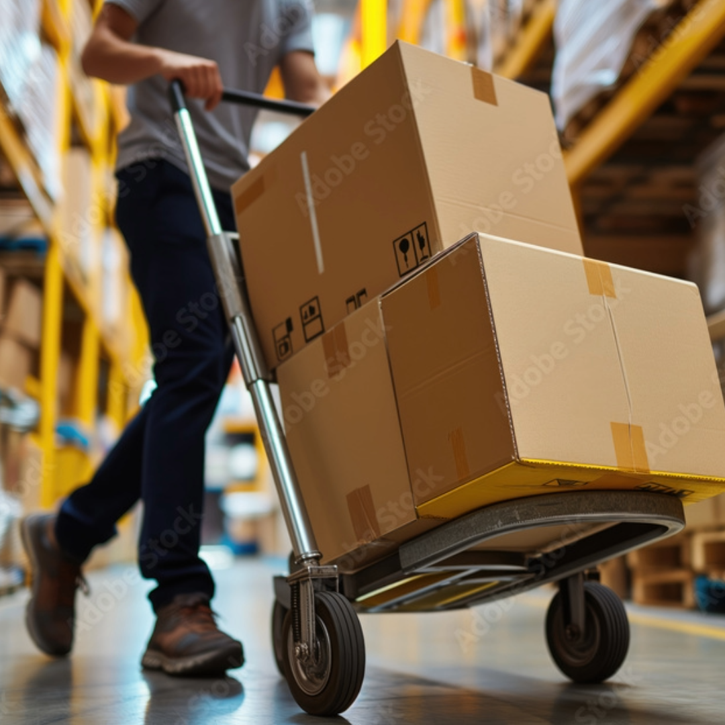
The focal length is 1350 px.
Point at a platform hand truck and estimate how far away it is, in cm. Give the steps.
Pixel: (440, 551)
Opposite edges: (170, 94), (596, 681)
Size in pixels = √((596 - 170)² + (681 - 94)²) = 725 px
Actual size ≈ 113.0 cm
Depth = focal length · actual size / size in pixels = 1350 · 113.0 / 725 = 210.4 cm
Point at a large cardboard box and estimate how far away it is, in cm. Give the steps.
Pixel: (395, 190)
Opposite edges: (246, 271), (548, 103)
Size in pixels = √((548 - 246)² + (271 - 103)²) = 346 px
Actual size ≈ 54.2 cm
Depth = focal length · actual size / size in pixels = 1350 · 54.2 / 346 = 211.5 cm
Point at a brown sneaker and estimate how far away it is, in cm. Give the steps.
Pixel: (49, 587)
Opposite edges: (41, 515), (58, 655)
Size in pixels = √((58 - 41)² + (655 - 515)²) = 141 px
Actual size ≈ 28.7 cm
Depth = focal length · actual size / size in pixels = 1350 · 28.7 / 141 = 274.8 cm
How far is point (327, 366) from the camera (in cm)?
210.0
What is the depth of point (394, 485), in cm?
197.1
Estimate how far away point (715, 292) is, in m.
3.69
